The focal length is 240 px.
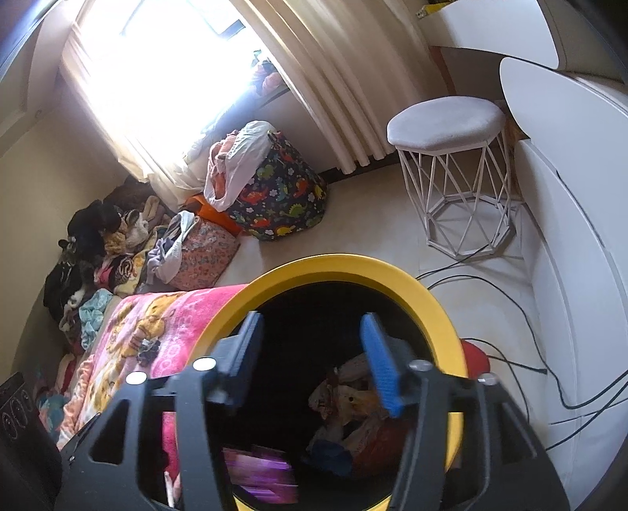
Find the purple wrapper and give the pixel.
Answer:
(259, 476)

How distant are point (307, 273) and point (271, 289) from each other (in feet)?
0.152

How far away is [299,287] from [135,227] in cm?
179.1

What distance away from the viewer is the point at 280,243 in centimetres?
135.2

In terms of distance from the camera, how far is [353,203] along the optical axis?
4.004 ft

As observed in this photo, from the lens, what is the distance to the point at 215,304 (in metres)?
0.354

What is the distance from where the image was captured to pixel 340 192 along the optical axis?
4.411 feet

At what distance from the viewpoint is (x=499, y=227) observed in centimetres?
59.0

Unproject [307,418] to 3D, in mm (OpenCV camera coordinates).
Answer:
(-7, 250, 317)

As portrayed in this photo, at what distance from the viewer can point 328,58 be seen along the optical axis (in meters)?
0.791

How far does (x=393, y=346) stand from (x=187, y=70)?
2040 mm

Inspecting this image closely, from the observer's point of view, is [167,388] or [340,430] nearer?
[167,388]

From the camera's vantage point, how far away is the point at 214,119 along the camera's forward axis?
4.216ft

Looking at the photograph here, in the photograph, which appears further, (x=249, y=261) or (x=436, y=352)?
(x=249, y=261)

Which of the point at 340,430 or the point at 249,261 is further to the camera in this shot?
the point at 249,261

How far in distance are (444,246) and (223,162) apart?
1013mm

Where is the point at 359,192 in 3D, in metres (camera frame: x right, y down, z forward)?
(0.253, -0.352, 1.249)

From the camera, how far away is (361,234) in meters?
1.048
